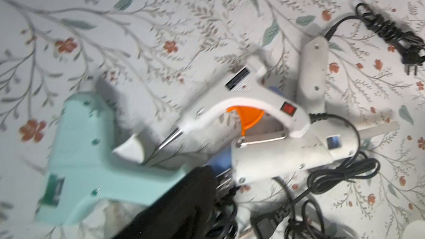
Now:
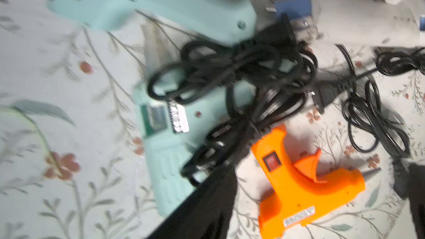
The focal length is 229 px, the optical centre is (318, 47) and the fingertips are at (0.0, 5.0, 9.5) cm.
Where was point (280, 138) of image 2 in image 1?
out of view
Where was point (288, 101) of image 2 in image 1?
out of view
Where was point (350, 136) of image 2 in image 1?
out of view
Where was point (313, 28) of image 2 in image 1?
[234, 176]
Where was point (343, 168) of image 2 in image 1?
out of view
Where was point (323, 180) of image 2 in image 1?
out of view
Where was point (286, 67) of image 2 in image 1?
[212, 221]
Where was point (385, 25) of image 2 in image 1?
[296, 155]
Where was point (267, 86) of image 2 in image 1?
out of view
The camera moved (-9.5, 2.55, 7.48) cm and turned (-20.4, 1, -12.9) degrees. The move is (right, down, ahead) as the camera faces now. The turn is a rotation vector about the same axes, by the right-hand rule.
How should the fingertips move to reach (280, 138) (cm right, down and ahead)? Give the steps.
In image 1: out of view, so can't triangulate
Depth ≈ 17.2 cm
Right of the camera ≈ -2.9 cm
Down from the camera ≈ 6.4 cm
From the fingertips = (right, down, depth) − fingertips = (-2.9, 6.4, 17.2) − (0.0, 5.0, 9.5) = (-2.9, 1.4, 7.7) cm
Is that point where the fingertips would close? no
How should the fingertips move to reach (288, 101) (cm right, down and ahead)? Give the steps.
In image 1: out of view, so can't triangulate
Depth ≈ 15.9 cm
Right of the camera ≈ -2.1 cm
Down from the camera ≈ 3.5 cm
From the fingertips = (right, down, depth) − fingertips = (-2.1, 3.5, 15.9) − (0.0, 5.0, 9.5) = (-2.1, -1.5, 6.4) cm
Is that point where the fingertips would close? no
